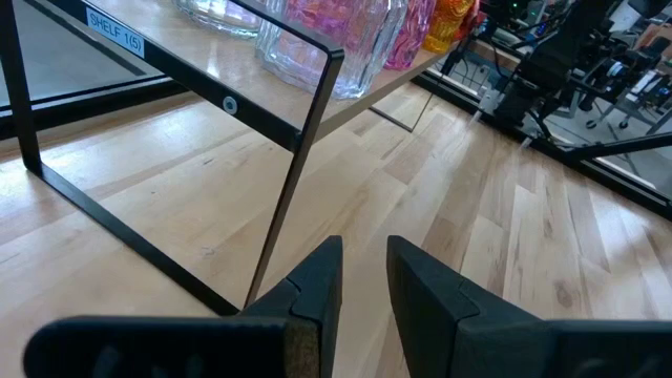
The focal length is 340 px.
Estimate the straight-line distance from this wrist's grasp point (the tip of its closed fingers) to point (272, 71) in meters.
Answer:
0.103

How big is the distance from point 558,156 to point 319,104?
70.0 centimetres

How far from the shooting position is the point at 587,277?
39.2 cm

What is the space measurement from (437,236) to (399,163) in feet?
0.412

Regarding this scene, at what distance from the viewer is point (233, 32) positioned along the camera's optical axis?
179 mm

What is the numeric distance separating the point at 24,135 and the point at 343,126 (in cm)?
33.0

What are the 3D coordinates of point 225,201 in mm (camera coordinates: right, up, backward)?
(-97, -8, -292)

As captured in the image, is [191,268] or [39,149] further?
[39,149]

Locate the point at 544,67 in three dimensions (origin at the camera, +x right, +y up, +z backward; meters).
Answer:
(0.367, 0.222, -0.600)

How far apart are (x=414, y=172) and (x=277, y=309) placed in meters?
0.396

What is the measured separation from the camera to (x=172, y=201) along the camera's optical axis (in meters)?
0.272

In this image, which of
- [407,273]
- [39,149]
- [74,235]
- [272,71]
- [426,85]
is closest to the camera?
[407,273]

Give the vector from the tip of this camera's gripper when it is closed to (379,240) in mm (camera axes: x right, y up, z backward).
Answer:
(29, -27, -211)

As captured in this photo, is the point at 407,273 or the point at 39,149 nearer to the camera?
the point at 407,273

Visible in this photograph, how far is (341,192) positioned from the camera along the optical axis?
1.168ft

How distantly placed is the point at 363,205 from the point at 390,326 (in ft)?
0.433

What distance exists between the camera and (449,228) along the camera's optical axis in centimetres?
37.4

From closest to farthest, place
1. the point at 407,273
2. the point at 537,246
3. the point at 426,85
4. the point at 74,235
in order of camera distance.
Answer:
the point at 407,273 < the point at 74,235 < the point at 537,246 < the point at 426,85

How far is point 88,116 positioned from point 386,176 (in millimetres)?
310

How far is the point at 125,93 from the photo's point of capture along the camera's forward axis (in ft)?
1.111

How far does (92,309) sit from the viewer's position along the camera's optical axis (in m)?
0.194

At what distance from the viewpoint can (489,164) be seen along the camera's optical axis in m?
0.540

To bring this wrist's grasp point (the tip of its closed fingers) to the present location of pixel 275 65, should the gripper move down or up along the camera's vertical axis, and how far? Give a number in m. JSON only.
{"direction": "up", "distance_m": 0.081}

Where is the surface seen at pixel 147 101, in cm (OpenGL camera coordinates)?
(-20.4, 9.7, -36.1)

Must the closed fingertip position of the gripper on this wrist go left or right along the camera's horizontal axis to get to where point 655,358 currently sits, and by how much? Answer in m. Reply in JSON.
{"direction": "right", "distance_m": 0.025}

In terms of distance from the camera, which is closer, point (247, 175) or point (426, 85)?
point (247, 175)

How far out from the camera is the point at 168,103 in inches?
14.65
